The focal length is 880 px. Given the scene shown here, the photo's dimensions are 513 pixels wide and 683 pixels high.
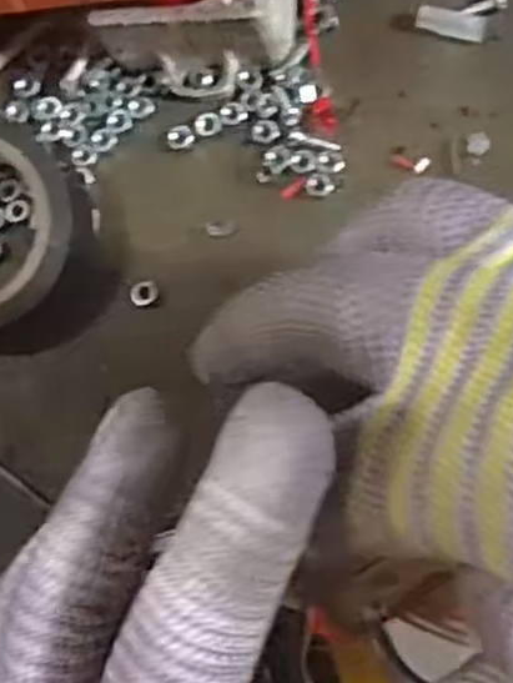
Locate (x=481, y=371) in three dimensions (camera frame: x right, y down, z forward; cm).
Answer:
(3.5, 0.5, 13.3)

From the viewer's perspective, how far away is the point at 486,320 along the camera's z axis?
13.8 centimetres

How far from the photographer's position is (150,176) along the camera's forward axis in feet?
0.863

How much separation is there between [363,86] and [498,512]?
0.541 feet

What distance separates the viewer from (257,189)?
253 mm

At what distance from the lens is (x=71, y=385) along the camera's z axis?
258mm

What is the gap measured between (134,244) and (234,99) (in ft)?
0.168

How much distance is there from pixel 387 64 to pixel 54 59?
0.100 m

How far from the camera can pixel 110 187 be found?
0.266 meters

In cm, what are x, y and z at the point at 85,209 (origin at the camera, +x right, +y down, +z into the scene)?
(-5.0, -3.9, 26.6)

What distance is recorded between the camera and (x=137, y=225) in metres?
0.263

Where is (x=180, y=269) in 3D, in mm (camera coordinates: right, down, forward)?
(-21, -21, 257)

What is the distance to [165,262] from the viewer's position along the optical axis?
0.258 m

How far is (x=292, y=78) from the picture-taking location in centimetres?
25.3

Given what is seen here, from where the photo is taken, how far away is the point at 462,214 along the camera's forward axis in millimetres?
162
